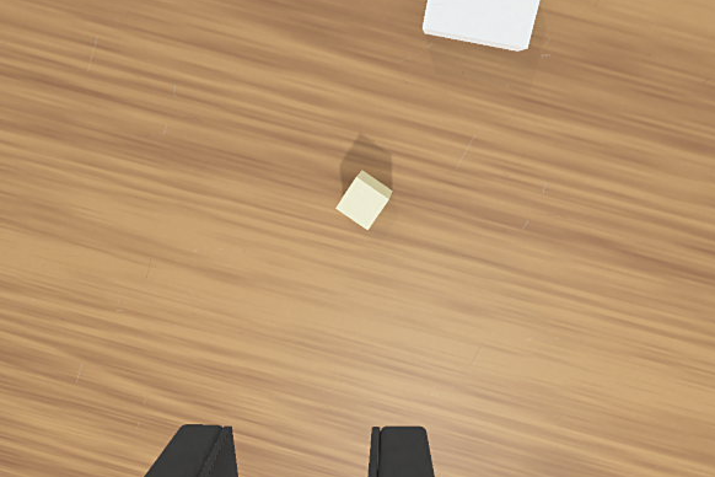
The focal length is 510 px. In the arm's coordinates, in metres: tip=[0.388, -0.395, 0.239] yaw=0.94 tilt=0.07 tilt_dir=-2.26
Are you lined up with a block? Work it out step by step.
Block: pixel (364, 199)
Spot straight below the gripper: (397, 197)
Offset right in the image: about -0.015 m
Offset up in the image: about 0.003 m
Image right, in the arm's axes = (cos(yaw), sin(yaw)) = (cos(0.94), sin(0.94)) = (0.590, 0.808)
Image up, in the arm's axes = (-sin(yaw), cos(yaw)) = (-0.808, 0.590)
Move = offset right * image right + offset up * image up = -0.015 * (0.590, 0.808) + 0.003 * (-0.808, 0.590) = (-0.011, -0.010) m
New position = tip + move = (0.388, -0.395) + (-0.011, -0.010) = (0.377, -0.405) m
Length of the move = sqrt((-0.011)^2 + (-0.010)^2) = 0.015 m
Lined up (within 0.02 m)? 0.015 < 0.02, so yes
